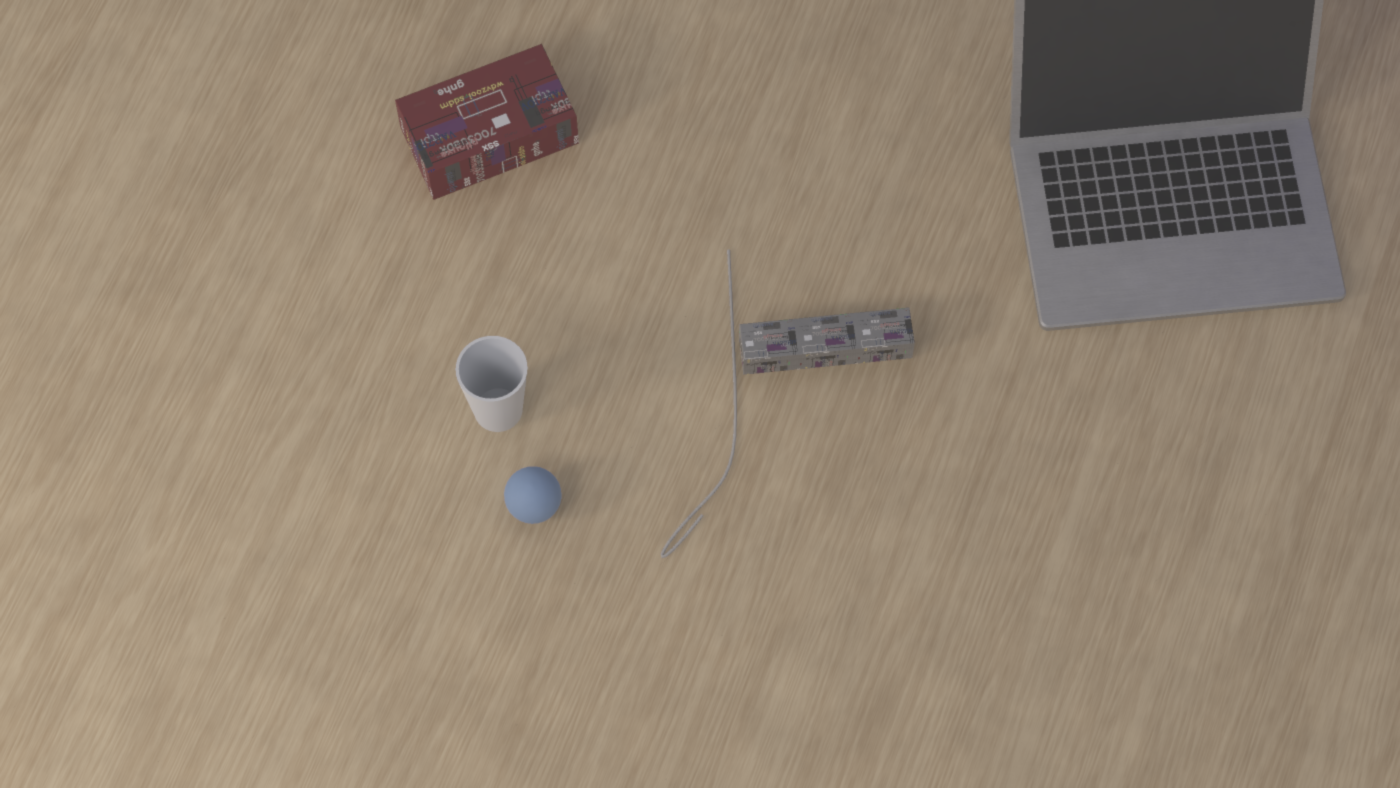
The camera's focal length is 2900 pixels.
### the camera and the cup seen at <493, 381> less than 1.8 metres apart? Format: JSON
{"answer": false}

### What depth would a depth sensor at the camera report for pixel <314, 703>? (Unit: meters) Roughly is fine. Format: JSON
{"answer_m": 2.8}

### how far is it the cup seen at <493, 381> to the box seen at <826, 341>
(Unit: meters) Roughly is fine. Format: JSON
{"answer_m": 0.3}

